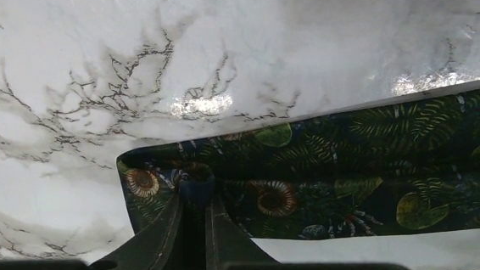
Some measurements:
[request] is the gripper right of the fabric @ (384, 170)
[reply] Nope
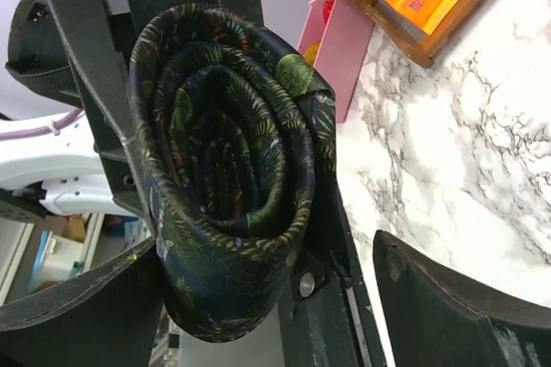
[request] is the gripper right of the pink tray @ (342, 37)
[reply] Nope
